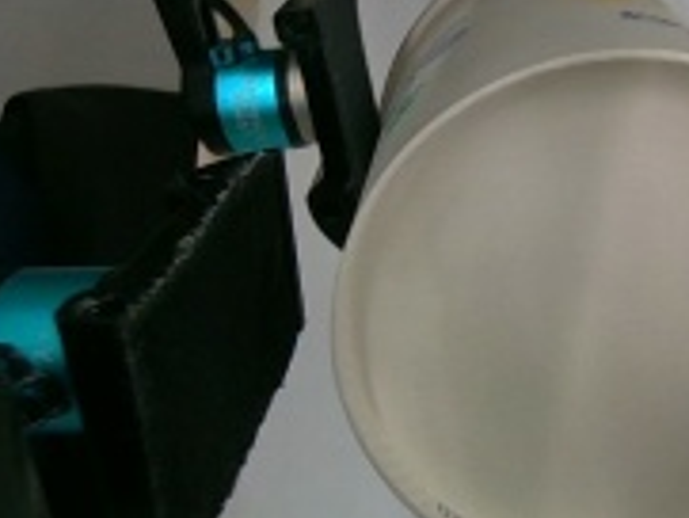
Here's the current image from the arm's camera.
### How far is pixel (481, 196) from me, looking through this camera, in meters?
About 0.073 meters

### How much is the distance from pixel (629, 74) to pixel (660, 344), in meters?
About 0.025 meters

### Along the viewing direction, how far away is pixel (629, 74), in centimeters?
About 6.7 centimeters

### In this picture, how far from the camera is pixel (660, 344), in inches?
About 2.9 inches

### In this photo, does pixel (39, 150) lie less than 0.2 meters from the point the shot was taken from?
No

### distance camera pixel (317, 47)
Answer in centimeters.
About 9.9 centimeters

